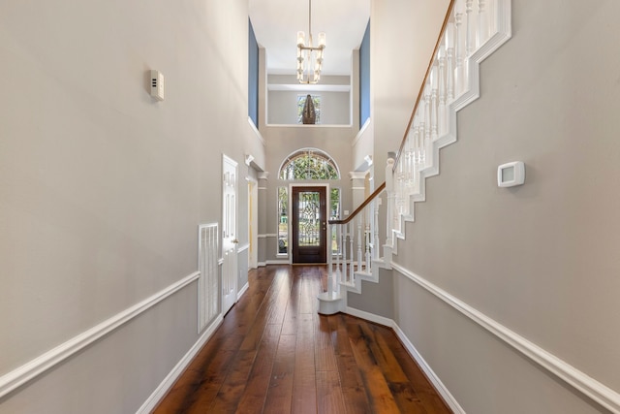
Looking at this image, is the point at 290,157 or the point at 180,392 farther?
the point at 290,157

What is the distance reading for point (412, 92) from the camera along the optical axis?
3.85 m

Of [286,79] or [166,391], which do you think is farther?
[286,79]

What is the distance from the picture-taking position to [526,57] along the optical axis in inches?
47.9

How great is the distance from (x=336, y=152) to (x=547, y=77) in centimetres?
628

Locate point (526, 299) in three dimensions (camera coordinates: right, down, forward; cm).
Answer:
(89, 38, 122)

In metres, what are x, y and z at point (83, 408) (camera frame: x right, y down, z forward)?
(-1.00, 0.89, 1.31)

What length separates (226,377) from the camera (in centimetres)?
226

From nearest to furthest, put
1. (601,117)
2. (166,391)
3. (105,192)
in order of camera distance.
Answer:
(601,117), (105,192), (166,391)

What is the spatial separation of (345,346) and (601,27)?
105 inches

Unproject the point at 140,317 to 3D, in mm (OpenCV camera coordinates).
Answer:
(-1008, 658, 1771)

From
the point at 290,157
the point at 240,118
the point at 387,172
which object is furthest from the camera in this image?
the point at 290,157

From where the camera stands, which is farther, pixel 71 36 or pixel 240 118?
pixel 240 118

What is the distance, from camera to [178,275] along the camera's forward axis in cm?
232

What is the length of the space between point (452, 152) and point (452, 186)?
214 mm

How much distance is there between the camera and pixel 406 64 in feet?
12.9

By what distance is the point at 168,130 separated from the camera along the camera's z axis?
6.99 ft

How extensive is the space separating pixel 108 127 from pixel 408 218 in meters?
2.28

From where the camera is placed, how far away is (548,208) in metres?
1.10

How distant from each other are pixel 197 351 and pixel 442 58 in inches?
121

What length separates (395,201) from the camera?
314 centimetres

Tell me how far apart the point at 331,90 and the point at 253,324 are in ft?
22.3

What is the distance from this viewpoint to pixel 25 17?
103 cm
